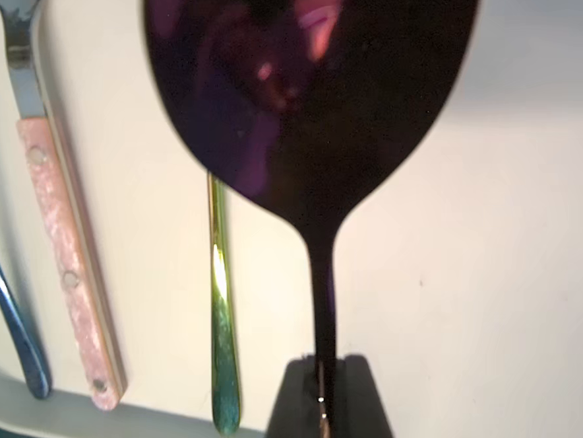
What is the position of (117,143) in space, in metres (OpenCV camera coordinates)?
(-0.062, -0.026, 0.159)

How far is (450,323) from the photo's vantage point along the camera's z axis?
0.155 metres

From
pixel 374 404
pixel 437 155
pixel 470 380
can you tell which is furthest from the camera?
pixel 470 380

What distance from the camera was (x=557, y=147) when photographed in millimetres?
125

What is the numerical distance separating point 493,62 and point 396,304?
0.081 meters

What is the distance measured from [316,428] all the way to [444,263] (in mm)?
85

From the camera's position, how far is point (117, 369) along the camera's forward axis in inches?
7.67

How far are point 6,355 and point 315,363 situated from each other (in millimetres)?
178

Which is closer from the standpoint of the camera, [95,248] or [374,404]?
[374,404]

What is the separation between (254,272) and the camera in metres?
0.166

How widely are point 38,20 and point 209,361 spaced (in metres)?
0.131

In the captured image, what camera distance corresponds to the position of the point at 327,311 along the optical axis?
90 millimetres

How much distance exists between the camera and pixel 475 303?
15.0 cm

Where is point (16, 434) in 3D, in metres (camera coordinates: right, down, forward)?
(-0.131, 0.094, 0.235)

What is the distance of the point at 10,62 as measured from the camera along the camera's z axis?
0.147 m

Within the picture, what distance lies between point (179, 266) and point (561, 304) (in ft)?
0.434

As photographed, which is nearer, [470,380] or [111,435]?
[470,380]

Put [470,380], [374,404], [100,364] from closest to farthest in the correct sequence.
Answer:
[374,404], [470,380], [100,364]

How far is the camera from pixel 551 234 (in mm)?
135

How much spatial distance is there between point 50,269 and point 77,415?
0.063 metres

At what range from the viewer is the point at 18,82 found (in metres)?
0.150

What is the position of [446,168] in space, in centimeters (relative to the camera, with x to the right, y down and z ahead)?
(4.9, -1.5, 13.5)

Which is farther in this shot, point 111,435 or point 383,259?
point 111,435
